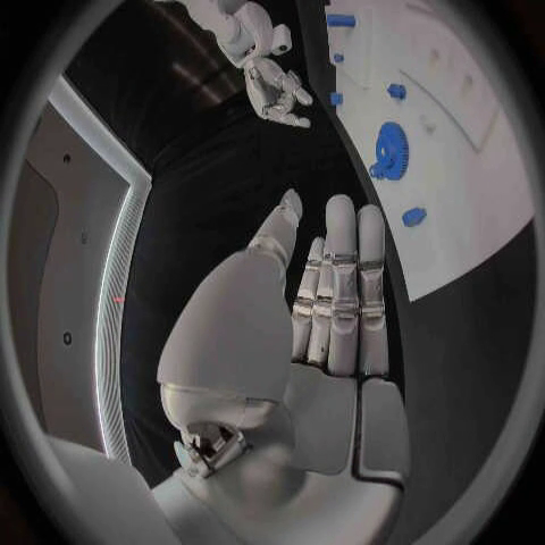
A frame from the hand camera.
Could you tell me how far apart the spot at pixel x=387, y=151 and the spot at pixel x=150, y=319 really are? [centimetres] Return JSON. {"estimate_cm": 118.4}
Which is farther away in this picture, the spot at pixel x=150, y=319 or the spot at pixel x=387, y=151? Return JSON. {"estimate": "spot at pixel x=150, y=319"}
